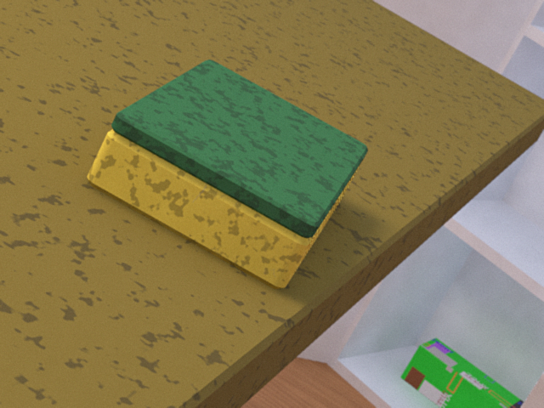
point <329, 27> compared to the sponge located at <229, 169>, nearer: The sponge located at <229, 169>.
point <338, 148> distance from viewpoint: 47 centimeters.
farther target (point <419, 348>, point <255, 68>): Point <419, 348>.
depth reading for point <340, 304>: 46 centimeters.
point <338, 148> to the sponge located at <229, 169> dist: 8 centimeters.
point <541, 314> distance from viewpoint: 212 centimeters.
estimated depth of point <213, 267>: 40 centimeters.
